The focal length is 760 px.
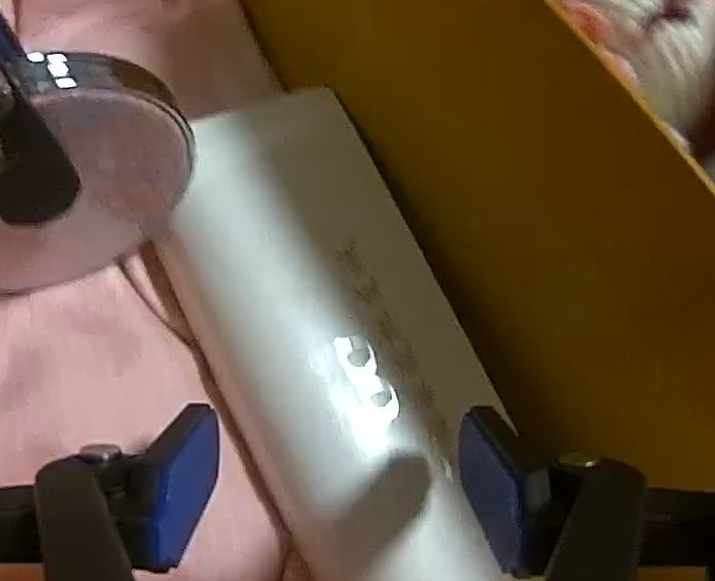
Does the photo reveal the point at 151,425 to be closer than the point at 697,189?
No

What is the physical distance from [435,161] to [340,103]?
1.46 inches

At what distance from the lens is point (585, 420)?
183 mm

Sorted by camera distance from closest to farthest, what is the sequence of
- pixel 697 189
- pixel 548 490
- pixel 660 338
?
1. pixel 548 490
2. pixel 697 189
3. pixel 660 338

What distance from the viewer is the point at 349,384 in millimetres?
187

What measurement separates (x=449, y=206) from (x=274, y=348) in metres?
0.055

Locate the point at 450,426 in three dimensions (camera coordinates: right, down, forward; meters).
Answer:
(0.023, 0.034, 0.190)

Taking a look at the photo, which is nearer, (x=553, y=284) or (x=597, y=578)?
(x=597, y=578)

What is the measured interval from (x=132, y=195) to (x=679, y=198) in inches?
4.67

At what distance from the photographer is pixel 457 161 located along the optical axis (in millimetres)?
181

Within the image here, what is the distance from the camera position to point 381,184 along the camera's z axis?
0.205 m

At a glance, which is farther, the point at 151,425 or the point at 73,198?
the point at 151,425

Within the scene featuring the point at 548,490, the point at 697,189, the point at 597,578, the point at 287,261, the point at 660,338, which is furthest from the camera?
the point at 287,261

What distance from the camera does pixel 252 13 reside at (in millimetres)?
236

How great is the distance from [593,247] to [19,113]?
11.4cm

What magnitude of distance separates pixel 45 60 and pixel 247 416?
9.7cm

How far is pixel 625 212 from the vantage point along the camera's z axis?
0.467 feet

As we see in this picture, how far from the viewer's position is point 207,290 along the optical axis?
191mm

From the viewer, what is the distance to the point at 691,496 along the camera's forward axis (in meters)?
0.091

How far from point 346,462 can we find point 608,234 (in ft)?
0.263

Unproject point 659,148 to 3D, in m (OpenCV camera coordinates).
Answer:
(0.053, -0.024, 0.128)

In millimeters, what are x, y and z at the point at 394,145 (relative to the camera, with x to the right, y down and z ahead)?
(10, -38, 201)

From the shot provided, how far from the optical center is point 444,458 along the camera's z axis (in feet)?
0.614
